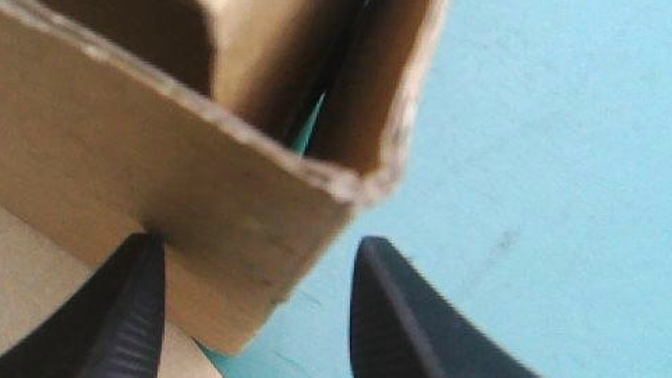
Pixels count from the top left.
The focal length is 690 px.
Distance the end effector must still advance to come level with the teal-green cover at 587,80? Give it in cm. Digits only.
17.1
